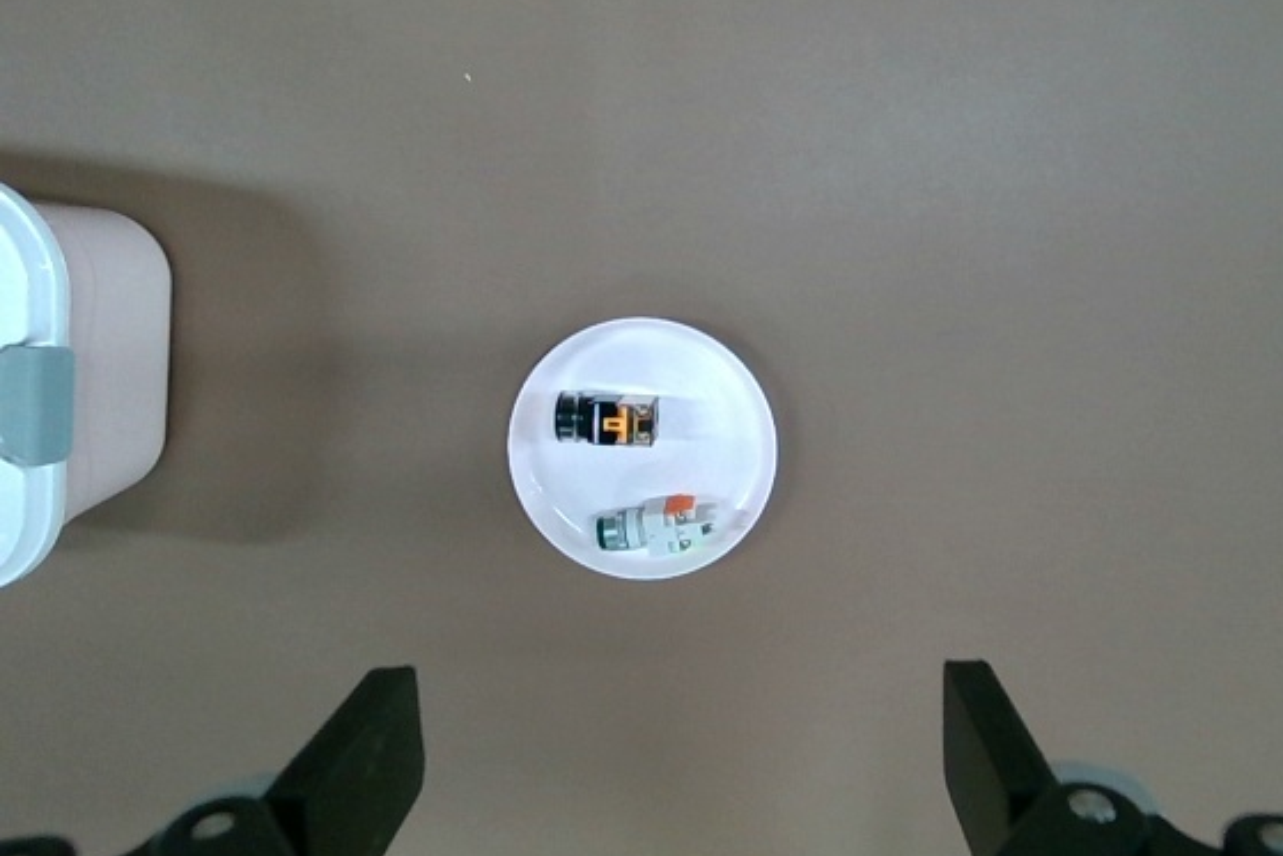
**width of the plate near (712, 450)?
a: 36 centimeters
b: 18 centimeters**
b

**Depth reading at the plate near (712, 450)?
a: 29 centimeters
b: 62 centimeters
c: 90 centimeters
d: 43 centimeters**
b

